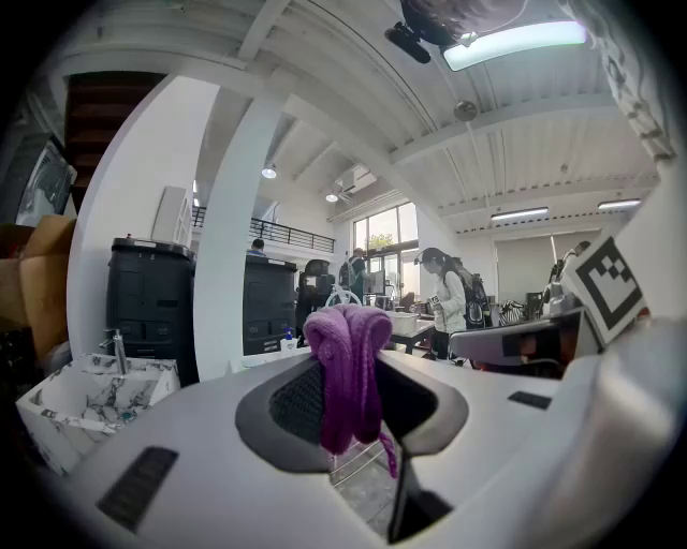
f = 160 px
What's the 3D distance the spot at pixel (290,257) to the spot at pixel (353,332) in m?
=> 6.13 metres
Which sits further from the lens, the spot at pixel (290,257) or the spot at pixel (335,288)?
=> The spot at pixel (290,257)
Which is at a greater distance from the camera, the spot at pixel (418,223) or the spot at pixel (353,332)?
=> The spot at pixel (418,223)
